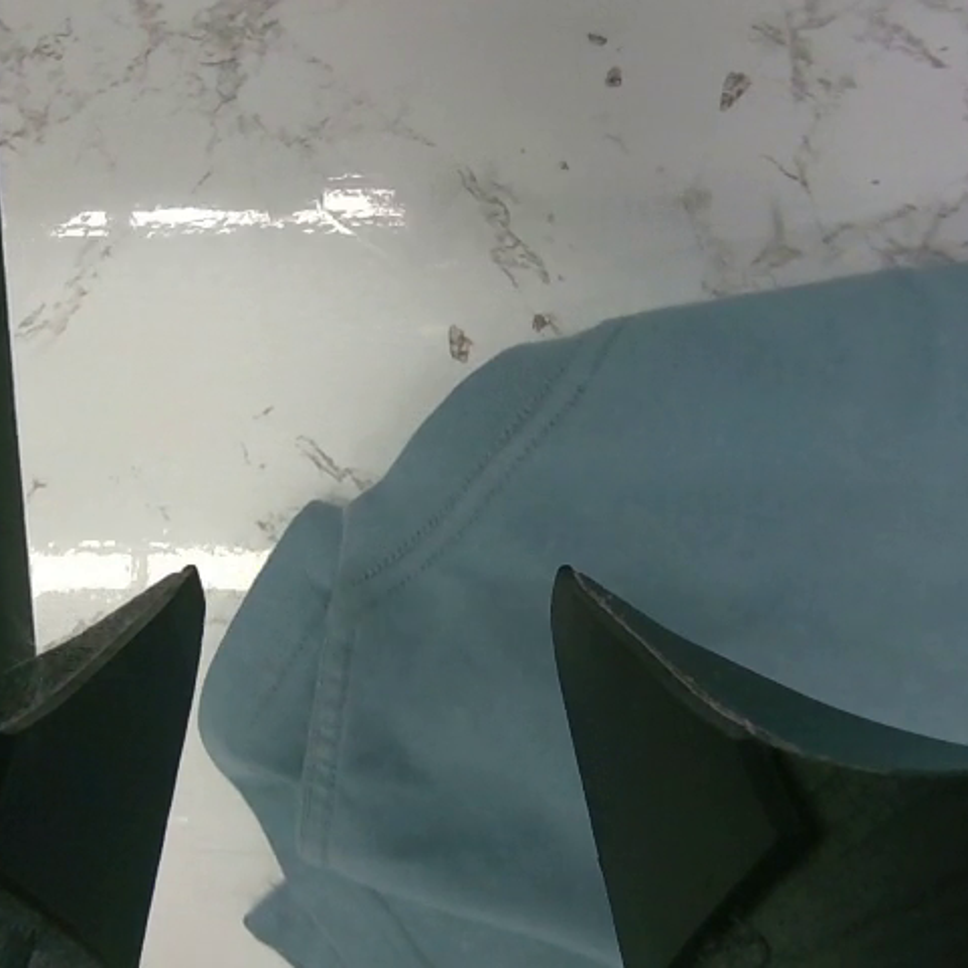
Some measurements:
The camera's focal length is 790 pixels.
### How far do I need to slide sideways to line up with the cloth at pixel (789,472)? A rough figure will do.
right: 4 inches

### distance from camera to the cloth at pixel (789,472)? A rough figure will do.
about 8 inches

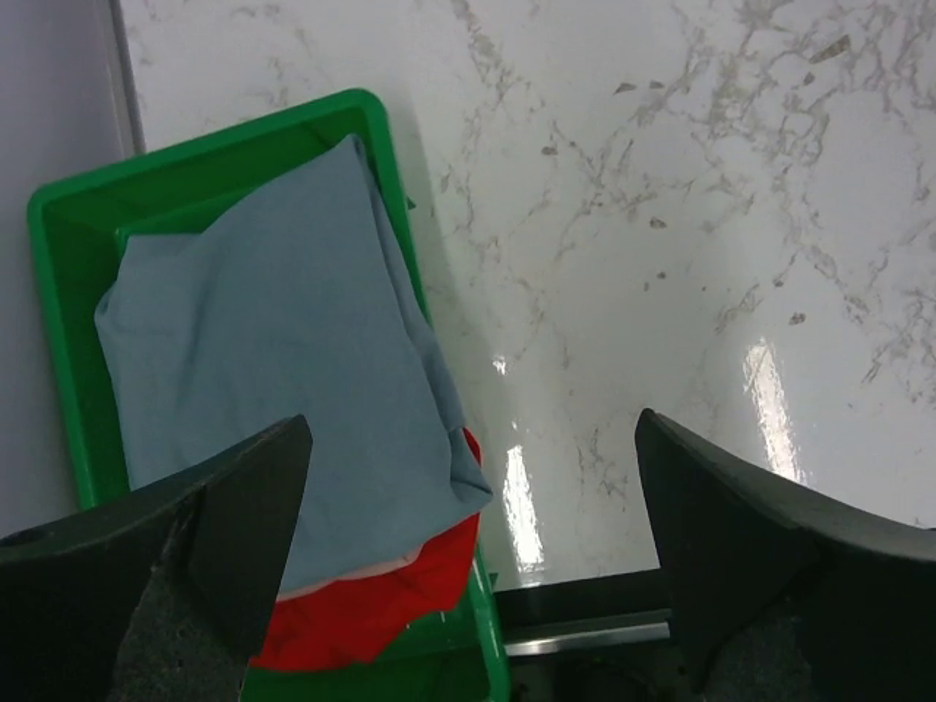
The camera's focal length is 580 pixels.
### How far do I need to slide sideways to line up with the cloth at pixel (252,322)? A rough figure will do.
left: 5 inches

### distance from camera to the cloth at pixel (252,322)? A rough figure will do.
about 13 inches

